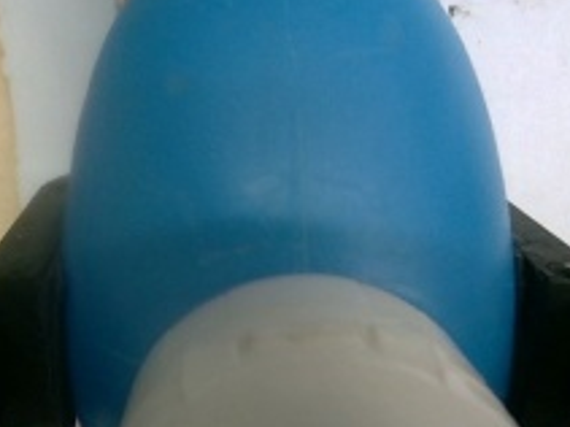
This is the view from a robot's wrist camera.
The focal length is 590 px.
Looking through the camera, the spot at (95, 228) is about 0.074 meters away.
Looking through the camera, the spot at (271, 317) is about 0.063 meters away.
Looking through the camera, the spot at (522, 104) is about 0.411 meters away.
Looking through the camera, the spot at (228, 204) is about 0.070 meters away.
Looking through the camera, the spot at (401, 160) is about 0.074 meters away.
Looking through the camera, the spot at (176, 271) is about 0.070 meters away.
